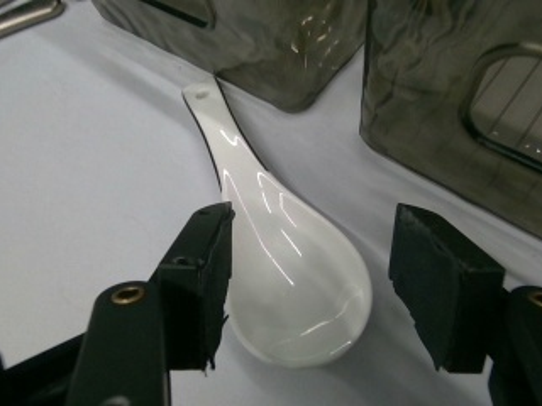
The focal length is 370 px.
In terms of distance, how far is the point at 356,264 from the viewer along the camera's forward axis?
4.17 inches

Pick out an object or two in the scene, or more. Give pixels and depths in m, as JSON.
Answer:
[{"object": "white ceramic spoon", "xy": [282, 254], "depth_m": 0.119}]

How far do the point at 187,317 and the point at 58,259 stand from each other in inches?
4.14

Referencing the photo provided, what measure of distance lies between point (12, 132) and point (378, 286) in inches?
7.45

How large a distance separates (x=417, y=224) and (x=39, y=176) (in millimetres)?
164

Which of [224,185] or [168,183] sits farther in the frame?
[168,183]

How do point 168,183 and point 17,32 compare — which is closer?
point 168,183

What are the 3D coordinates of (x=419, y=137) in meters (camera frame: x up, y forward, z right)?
(0.020, 0.114, 0.046)

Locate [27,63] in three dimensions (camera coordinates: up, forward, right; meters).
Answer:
(0.080, 0.210, -0.139)

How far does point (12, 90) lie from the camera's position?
202 mm

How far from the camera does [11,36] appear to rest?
8.92 inches

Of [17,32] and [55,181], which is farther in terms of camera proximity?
[17,32]

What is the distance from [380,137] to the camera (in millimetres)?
129

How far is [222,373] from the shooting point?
115 mm

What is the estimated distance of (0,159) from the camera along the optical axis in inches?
7.04

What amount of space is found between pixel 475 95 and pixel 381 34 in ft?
0.091

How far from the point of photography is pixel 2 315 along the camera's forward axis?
140mm

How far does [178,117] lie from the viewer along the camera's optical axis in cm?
16.7
